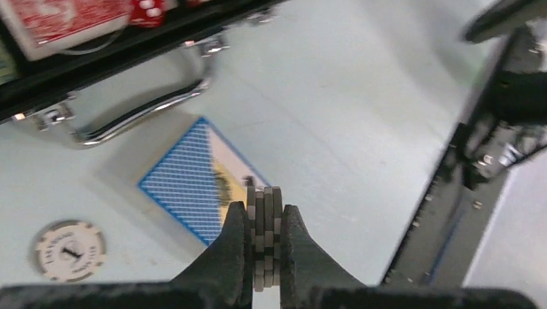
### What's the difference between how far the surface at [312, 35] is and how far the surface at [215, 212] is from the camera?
approximately 6 centimetres

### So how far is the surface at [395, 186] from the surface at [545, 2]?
approximately 29 centimetres

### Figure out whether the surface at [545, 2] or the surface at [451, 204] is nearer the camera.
the surface at [545, 2]

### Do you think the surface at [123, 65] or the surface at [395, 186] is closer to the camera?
the surface at [123, 65]

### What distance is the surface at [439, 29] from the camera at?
approximately 41 centimetres

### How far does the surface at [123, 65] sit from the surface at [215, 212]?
approximately 11 centimetres

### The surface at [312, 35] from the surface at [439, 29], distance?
approximately 17 centimetres

